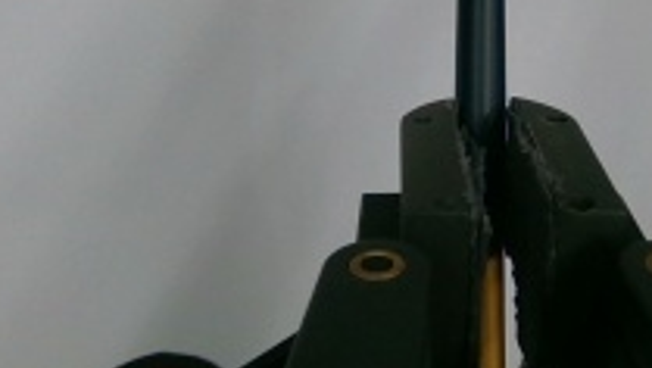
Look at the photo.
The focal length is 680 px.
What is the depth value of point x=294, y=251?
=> about 22.1 centimeters
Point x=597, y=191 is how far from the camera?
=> about 7.4 centimeters
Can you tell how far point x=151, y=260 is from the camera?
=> about 22.4 centimeters
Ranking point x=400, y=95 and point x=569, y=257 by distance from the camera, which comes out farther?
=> point x=400, y=95
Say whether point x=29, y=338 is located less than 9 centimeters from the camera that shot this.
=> no
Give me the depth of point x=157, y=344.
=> about 21.8 centimeters
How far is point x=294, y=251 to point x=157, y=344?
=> about 4.8 centimeters
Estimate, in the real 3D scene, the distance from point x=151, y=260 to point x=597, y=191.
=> about 17.3 centimeters
